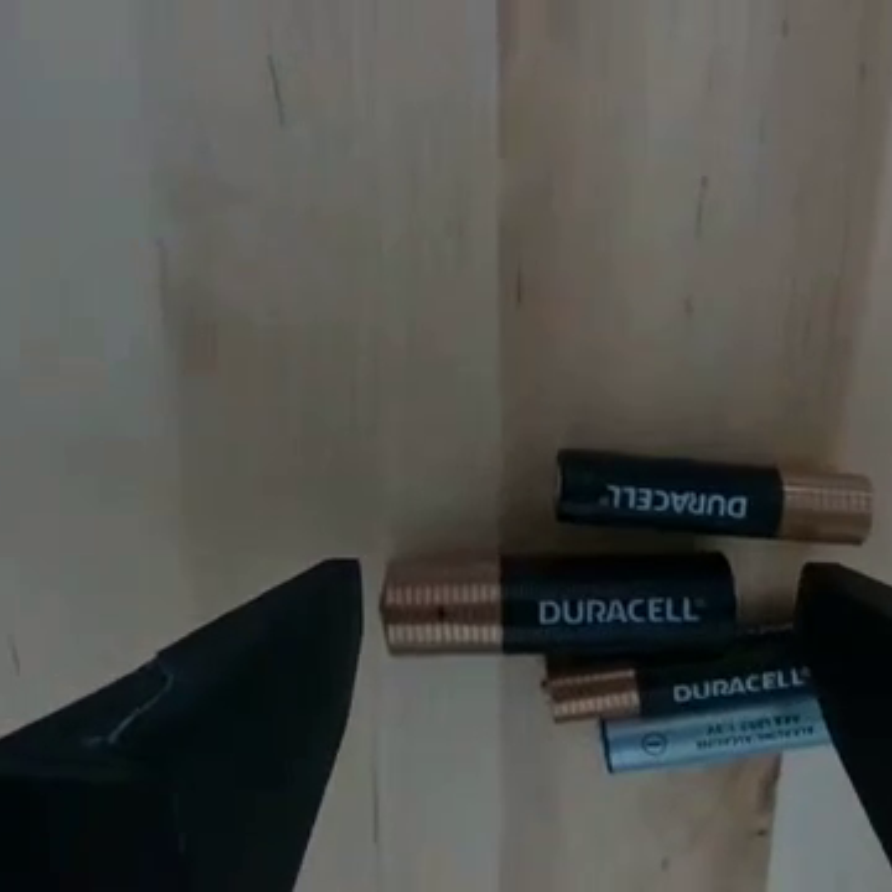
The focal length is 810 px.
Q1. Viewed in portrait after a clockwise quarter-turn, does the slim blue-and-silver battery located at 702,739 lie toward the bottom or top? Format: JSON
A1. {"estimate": "bottom"}

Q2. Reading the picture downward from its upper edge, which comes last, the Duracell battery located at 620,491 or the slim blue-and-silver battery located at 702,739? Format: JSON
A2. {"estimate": "the slim blue-and-silver battery"}

